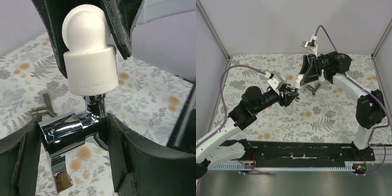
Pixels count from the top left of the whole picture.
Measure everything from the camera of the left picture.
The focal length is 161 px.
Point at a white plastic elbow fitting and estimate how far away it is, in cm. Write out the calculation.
Pixel: (88, 61)
Opposite edges: (63, 54), (113, 45)
Apparent size = sqrt((113 - 63)^2 + (54 - 45)^2) = 51 px
Physical size ≈ 3.6 cm
Depth = focal length * physical size / apparent size = 161 * 3.6 / 51 = 11.4 cm
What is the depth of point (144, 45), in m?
0.728
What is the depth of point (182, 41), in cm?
62.9
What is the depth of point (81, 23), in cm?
10.7
